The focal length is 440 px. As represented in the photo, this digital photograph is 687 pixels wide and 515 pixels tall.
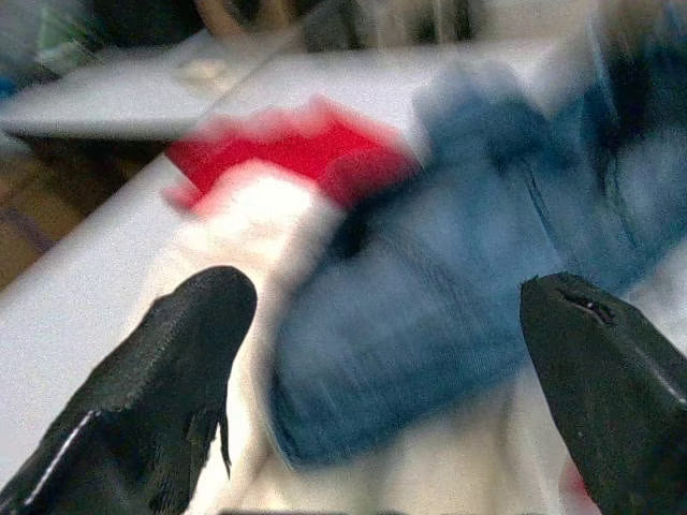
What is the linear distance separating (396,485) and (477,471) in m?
0.039

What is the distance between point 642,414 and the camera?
61 mm

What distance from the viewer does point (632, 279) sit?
0.217 metres

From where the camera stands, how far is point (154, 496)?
6.3 cm

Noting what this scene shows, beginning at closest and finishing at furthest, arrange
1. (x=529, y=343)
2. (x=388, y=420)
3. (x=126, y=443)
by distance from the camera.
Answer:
(x=126, y=443) → (x=529, y=343) → (x=388, y=420)

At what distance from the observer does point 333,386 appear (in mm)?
211

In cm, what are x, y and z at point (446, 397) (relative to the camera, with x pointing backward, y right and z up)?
(-19.6, 4.4, -6.3)

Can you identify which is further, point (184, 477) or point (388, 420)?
point (388, 420)

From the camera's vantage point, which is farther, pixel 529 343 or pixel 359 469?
pixel 359 469

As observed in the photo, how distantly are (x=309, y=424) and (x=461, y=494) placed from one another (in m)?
0.078

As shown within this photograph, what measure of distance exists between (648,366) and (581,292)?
2.2 cm

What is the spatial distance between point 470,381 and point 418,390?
0.079ft

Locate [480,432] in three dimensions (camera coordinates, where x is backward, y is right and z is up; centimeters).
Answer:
(-21.0, 6.4, -8.4)

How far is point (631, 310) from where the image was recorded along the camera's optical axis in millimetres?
75

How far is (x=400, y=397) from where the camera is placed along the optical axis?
20.2 centimetres

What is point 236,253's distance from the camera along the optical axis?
355 millimetres

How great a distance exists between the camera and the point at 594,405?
0.073 metres

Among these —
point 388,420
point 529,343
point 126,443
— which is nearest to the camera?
point 126,443

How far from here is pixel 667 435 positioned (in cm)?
5.8

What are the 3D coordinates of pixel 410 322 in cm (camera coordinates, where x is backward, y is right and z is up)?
(-21.5, 3.1, -3.1)

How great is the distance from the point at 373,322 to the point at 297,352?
0.045 meters

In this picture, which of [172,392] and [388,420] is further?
[388,420]
